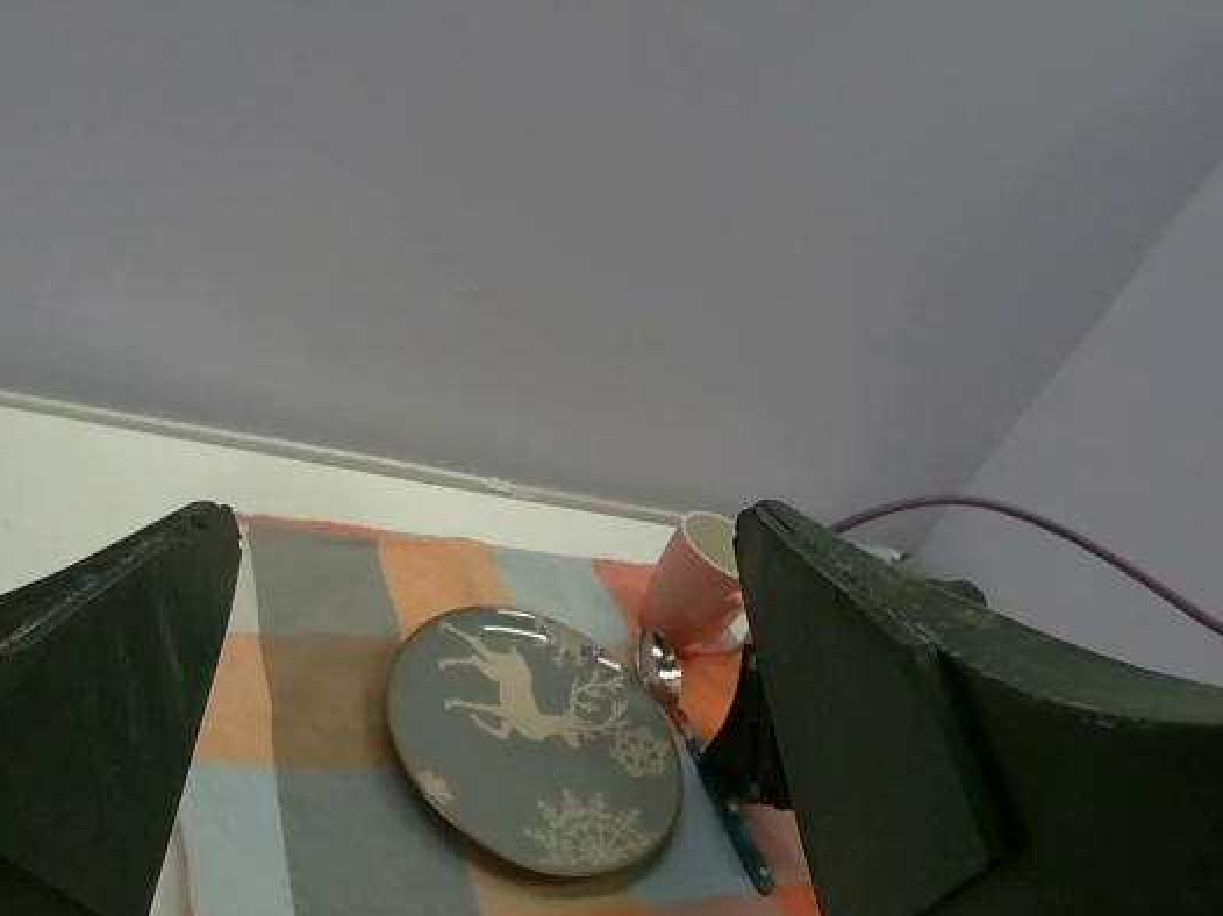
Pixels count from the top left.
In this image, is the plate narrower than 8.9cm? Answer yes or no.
no
